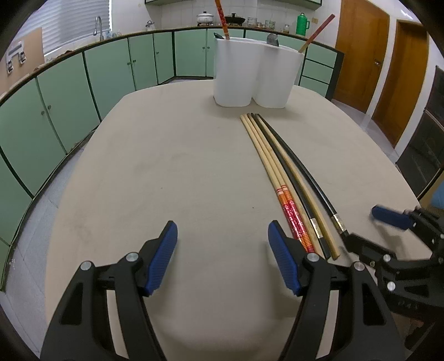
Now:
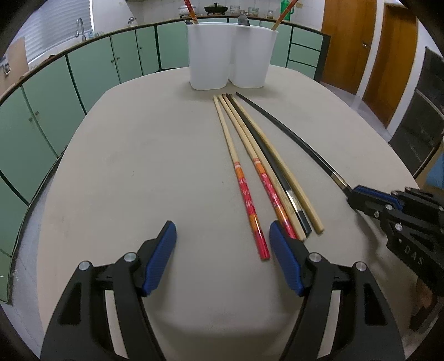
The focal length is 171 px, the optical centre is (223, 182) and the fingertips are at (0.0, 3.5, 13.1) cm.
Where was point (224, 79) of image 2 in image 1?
[249, 97]
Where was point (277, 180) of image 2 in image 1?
[302, 207]
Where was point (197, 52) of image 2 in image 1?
[225, 68]
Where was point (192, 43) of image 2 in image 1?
[221, 59]
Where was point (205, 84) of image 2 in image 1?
[230, 101]
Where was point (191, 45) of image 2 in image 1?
[220, 60]
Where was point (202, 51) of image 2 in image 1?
[231, 68]
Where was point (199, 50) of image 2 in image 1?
[229, 67]
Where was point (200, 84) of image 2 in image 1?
[225, 100]
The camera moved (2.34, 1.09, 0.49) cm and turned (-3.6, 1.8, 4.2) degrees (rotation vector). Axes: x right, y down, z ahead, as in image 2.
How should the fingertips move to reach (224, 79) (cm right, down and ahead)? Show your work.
Match in image 1: (249, 97)
Lens distortion: too large to triangulate
Depth by eye ≈ 26.0 cm
Right of the camera ≈ 0.2 cm
Down from the camera ≈ -18.0 cm
Offset = (right, down, depth) − fingertips = (0.2, -18.0, 26.0) − (0.0, 3.5, 13.1) = (0.2, -21.5, 12.9) cm
Is that point where the fingertips would close? no
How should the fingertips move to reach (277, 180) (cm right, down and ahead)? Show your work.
Match in image 1: (302, 207)
Lens distortion: too large to triangulate
Depth by eye ≈ 14.4 cm
Right of the camera ≈ 4.7 cm
Down from the camera ≈ -0.2 cm
Offset = (right, down, depth) − fingertips = (4.7, -0.2, 14.4) − (0.0, 3.5, 13.1) = (4.7, -3.7, 1.3) cm
Is that point where the fingertips would close? no
